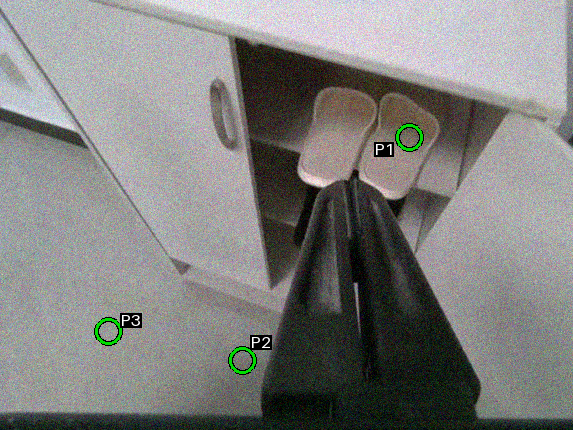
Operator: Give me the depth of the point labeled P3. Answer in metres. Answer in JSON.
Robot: {"answer_m": 1.096}
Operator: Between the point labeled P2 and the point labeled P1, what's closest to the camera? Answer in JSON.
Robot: {"answer": "point labeled P1"}
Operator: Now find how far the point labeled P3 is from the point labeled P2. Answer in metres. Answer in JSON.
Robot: {"answer_m": 0.378}
